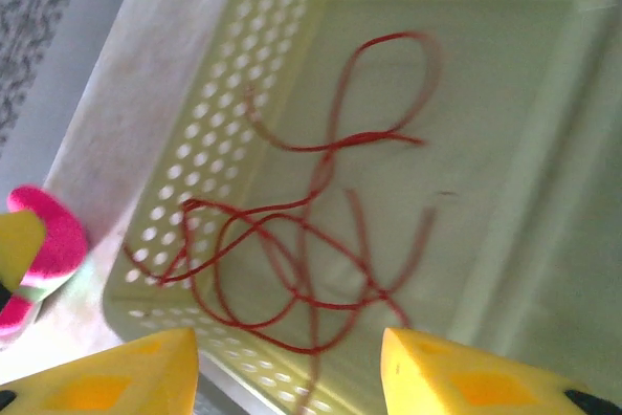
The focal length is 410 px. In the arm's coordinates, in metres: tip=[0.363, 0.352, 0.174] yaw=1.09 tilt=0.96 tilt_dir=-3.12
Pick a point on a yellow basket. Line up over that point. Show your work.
Yellow basket: pixel (511, 5)
Where the gripper would land: (456, 344)
Gap right in the picture: about 0.060 m
Gap up in the picture: about 0.192 m
Picture right, in the arm's axes = (cos(yaw), sin(yaw)) = (cos(1.09), sin(1.09)) = (0.462, 0.887)
Picture up, in the arm's axes = (-sin(yaw), cos(yaw)) = (-0.887, 0.462)
Move = gap right * picture right + gap up * picture up = 0.060 * (0.462, 0.887) + 0.192 * (-0.887, 0.462) = (-0.143, 0.142) m
Target = tip + move = (0.363, 0.352) + (-0.143, 0.142) = (0.220, 0.494) m
Length of the move = sqrt((-0.143)^2 + 0.142^2) = 0.202 m
Lined up before moving (within 0.02 m)? 0.202 >= 0.02, so no
